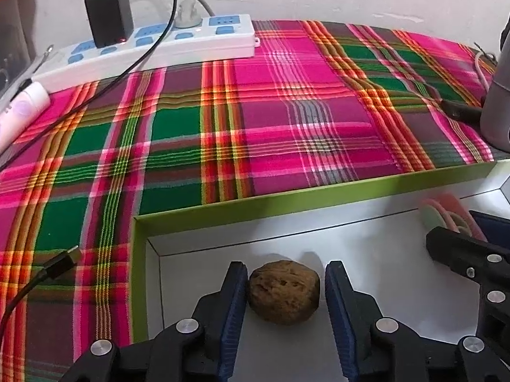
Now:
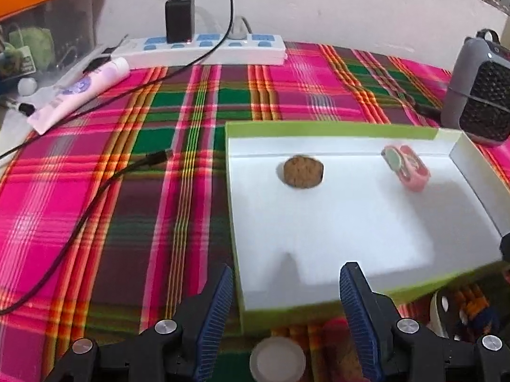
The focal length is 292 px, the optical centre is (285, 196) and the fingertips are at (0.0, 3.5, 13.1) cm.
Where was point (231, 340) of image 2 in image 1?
out of view
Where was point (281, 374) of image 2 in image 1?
out of view
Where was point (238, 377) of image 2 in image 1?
out of view
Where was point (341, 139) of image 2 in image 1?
[347, 206]
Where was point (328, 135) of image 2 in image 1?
[324, 206]
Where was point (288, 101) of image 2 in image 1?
[259, 121]
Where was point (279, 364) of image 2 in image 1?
out of view
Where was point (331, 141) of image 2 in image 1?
[330, 213]
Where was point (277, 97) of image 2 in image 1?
[241, 115]
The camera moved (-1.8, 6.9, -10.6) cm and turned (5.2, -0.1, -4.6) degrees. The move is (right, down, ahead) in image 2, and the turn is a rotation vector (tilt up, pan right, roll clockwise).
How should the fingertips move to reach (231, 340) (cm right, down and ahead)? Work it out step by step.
Same point in image 1: out of view, so can't triangulate
Depth by eye: about 14.4 cm
Right of the camera: about -3.0 cm
Down from the camera: about 7.9 cm
Offset = (right, down, depth) - fingertips = (-3.0, 7.9, 14.4) - (0.0, 3.5, 13.1) = (-3.0, 4.4, 1.3) cm
Between the fingers? no
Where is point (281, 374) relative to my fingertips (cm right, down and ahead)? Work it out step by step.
Same point in image 1: out of view, so can't triangulate
Depth by eye: about 12.1 cm
Right of the camera: about -0.2 cm
Down from the camera: about 8.5 cm
Offset = (right, down, depth) - fingertips = (-0.2, 8.5, 12.1) - (0.0, 3.5, 13.1) = (-0.2, 5.0, -1.0) cm
Between the fingers? no
